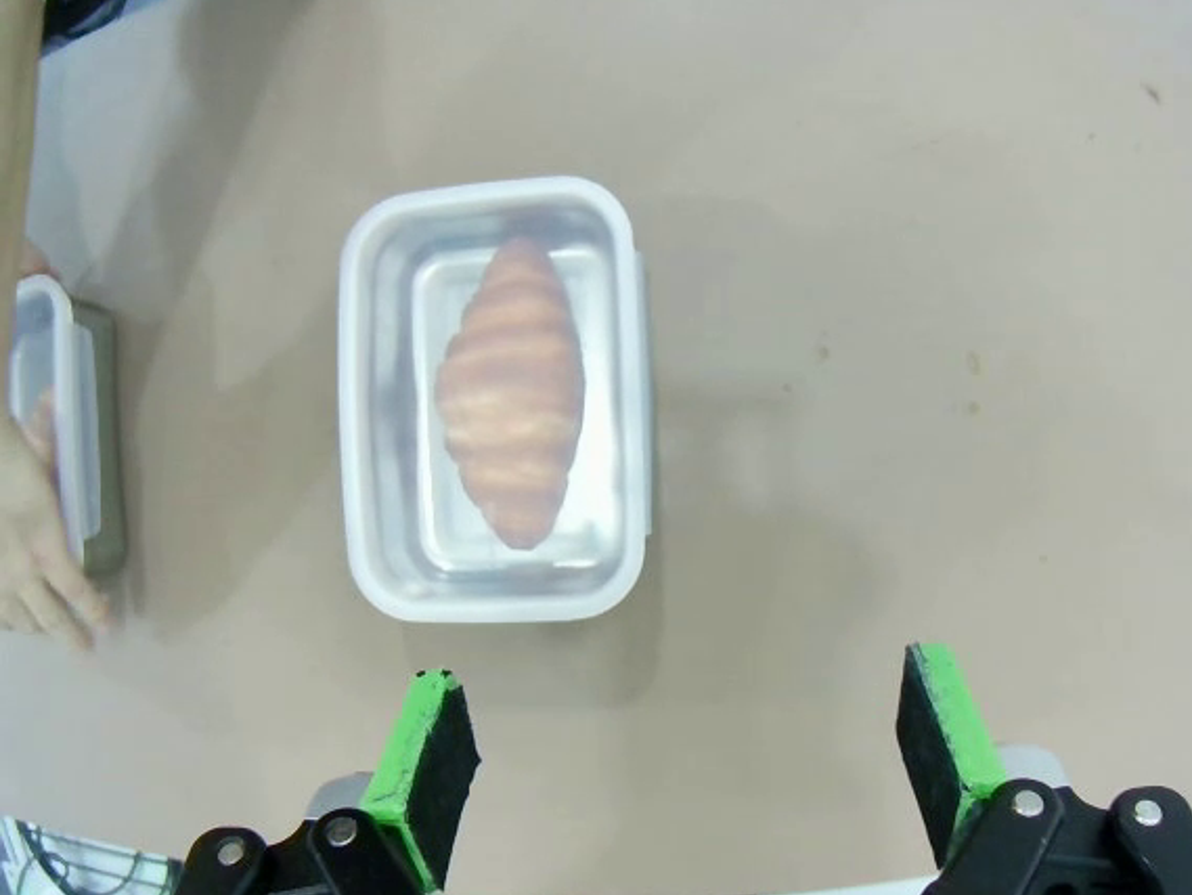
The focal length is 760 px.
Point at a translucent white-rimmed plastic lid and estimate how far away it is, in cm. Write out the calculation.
Position in the image: (430, 556)
Endpoints: (340, 400), (648, 400)
Span in the image = 648 − 340 = 308 px
Physical span ≈ 15.1 cm
Distance = focal length × physical span ÷ span in the image = 760 × 15.1 ÷ 308 = 37.3 cm
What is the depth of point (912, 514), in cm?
37.2
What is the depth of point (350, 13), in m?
0.353
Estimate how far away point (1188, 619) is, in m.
0.375
